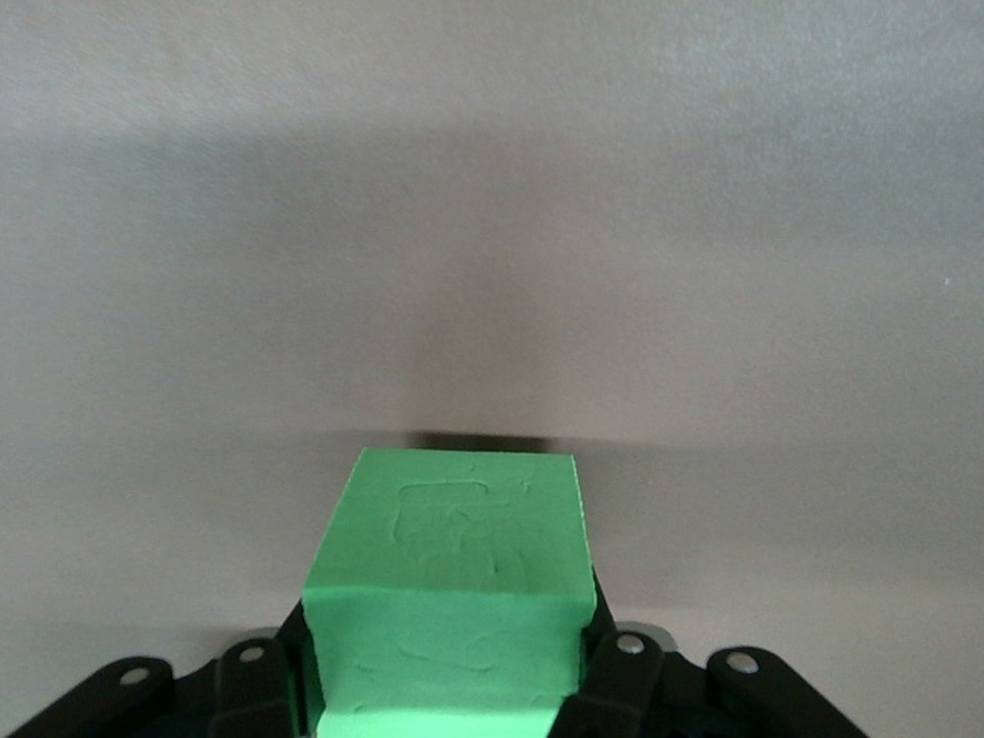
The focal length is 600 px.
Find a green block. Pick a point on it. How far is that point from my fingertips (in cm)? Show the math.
Where the fingertips would meet: at (456, 588), depth ~ 16.4 cm
Green block: at (449, 598), depth ~ 11.9 cm
Ahead = object depth - fingertip depth = 11.9 - 16.4 = -4.5 cm
Right of the fingertips ~ 0.2 cm
Down from the fingertips ~ -1.4 cm
Total distance = sqrt(ahead**2 + right**2 + down**2) = sqrt((-4.5)**2 + 0.2**2 + (-1.4)**2) = 4.7 cm
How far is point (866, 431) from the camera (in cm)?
17.5
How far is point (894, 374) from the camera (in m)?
0.17
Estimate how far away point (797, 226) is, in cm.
15.5
